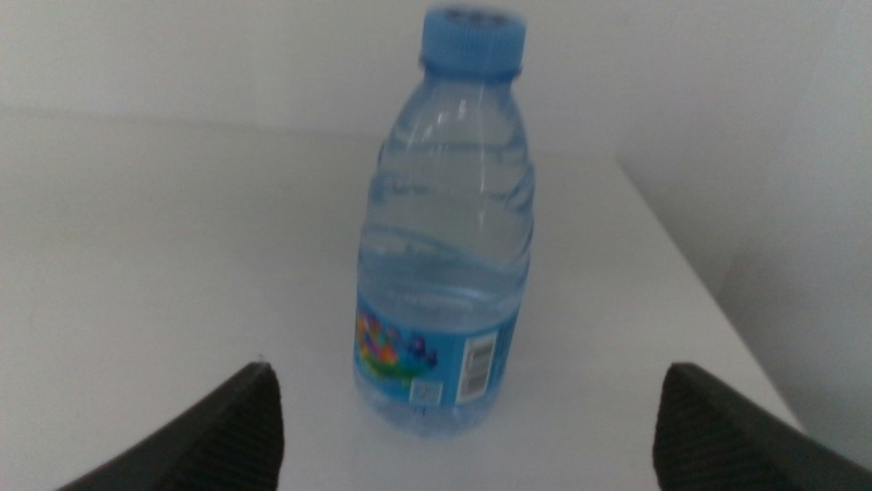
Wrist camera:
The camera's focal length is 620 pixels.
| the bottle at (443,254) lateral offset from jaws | 0.4 cm to the left |
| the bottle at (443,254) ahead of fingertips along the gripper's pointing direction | 9.9 cm |
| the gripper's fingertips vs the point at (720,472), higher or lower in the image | higher |
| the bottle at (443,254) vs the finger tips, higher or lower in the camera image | higher |
